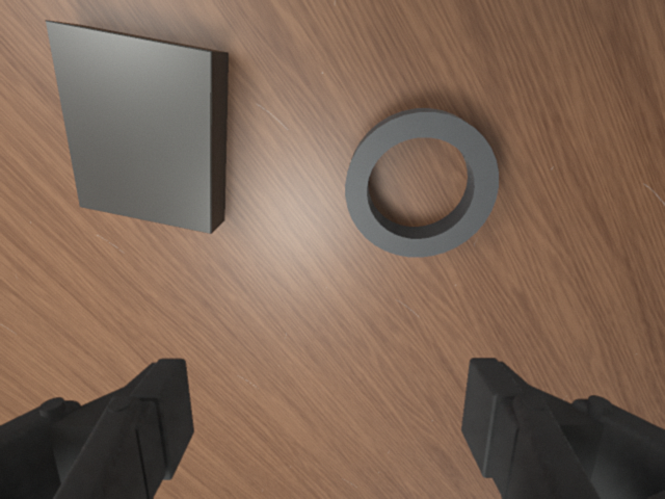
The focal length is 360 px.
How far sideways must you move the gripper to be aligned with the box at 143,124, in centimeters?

Something like 13.1 cm to the left.

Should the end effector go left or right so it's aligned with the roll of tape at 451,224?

Looks like right.

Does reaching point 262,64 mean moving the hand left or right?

Hmm, left.

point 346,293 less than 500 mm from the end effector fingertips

yes

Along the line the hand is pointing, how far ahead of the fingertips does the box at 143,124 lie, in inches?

About 7.1 in along the axis.

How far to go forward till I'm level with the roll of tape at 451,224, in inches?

7.0 in ahead.

